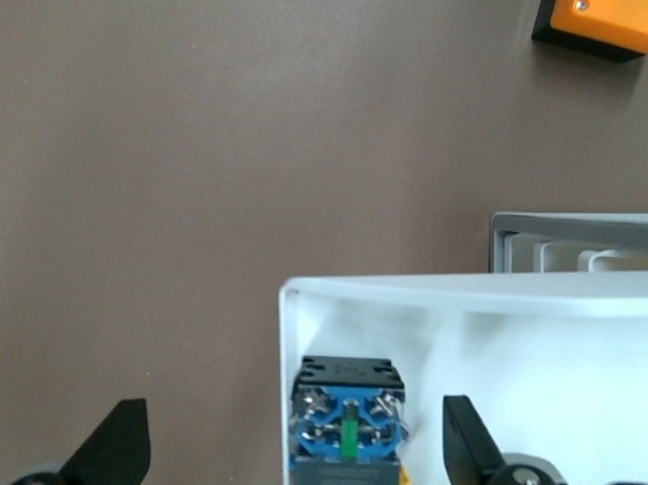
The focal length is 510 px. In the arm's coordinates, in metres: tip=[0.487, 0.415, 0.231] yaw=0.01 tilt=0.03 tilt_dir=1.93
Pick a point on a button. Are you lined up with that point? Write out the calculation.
Button: pixel (350, 428)
Where the gripper would land: (296, 406)
Offset right in the picture: about 0.017 m
Offset up in the picture: about -0.001 m
Picture right, in the arm's axes = (cos(yaw), sin(yaw)) = (cos(0.01), sin(0.01)) = (1.000, 0.010)
Picture up, in the arm's axes = (-sin(yaw), cos(yaw)) = (-0.010, 1.000)
Move = offset right * picture right + offset up * picture up = 0.017 * (1.000, 0.010) + (-0.001) * (-0.010, 1.000) = (0.017, -0.001) m
New position = tip + move = (0.487, 0.415) + (0.017, -0.001) = (0.504, 0.414) m
Distance to move = sqrt(0.017^2 + (-0.001)^2) = 0.017 m
Lined up (within 0.02 m)? 0.017 < 0.02, so yes
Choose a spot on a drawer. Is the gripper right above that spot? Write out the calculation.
Drawer: pixel (496, 299)
Where the gripper would land: (296, 406)
Offset right in the picture: about 0.060 m
Offset up in the picture: about 0.037 m
Picture right, in the arm's axes = (cos(yaw), sin(yaw)) = (cos(0.01), sin(0.01)) = (1.000, 0.010)
Picture up, in the arm's axes = (-sin(yaw), cos(yaw)) = (-0.010, 1.000)
Move = offset right * picture right + offset up * picture up = 0.060 * (1.000, 0.010) + 0.037 * (-0.010, 1.000) = (0.060, 0.038) m
New position = tip + move = (0.487, 0.415) + (0.060, 0.038) = (0.547, 0.453) m
Distance to move = sqrt(0.060^2 + 0.038^2) = 0.071 m
Lined up (within 0.02 m)? 0.071 >= 0.02, so no
